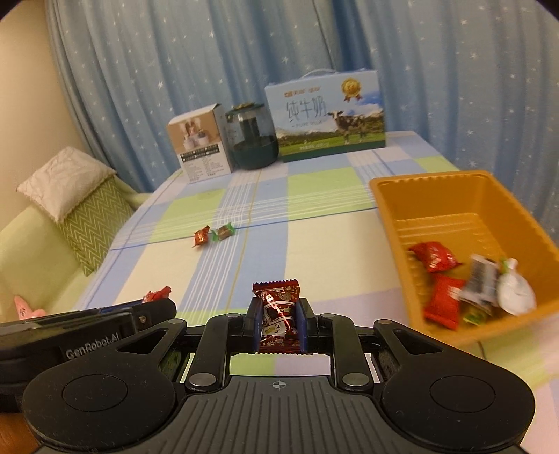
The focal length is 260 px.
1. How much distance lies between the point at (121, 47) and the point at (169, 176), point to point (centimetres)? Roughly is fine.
About 76 cm
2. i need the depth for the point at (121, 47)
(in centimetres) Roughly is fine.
About 81 cm
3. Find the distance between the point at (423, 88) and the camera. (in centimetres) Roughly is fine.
About 61 cm
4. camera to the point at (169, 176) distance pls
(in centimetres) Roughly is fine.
About 127 cm
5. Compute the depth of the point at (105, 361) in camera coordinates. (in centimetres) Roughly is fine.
About 6 cm
